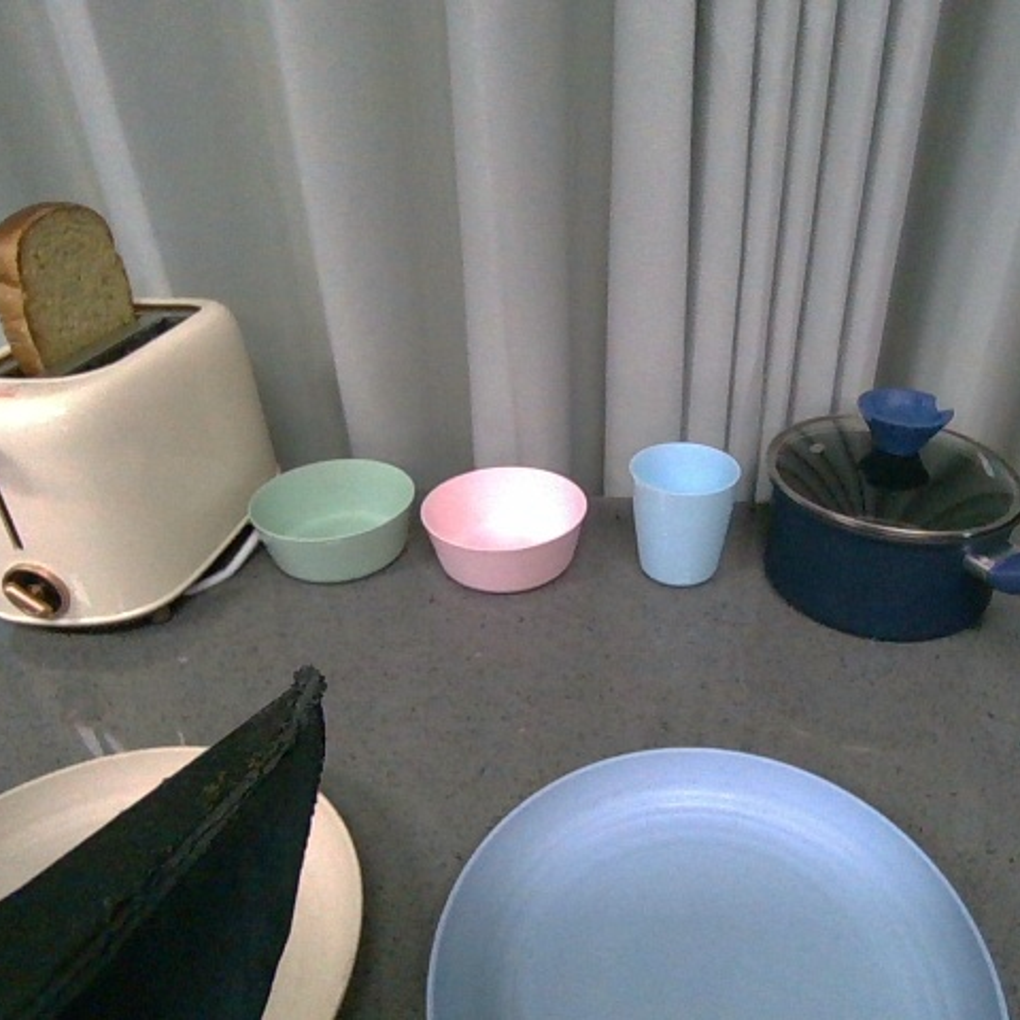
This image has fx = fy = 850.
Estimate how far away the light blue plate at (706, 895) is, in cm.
36.1
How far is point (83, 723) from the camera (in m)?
0.477
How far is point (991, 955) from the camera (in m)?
0.360
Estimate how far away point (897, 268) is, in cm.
60.2
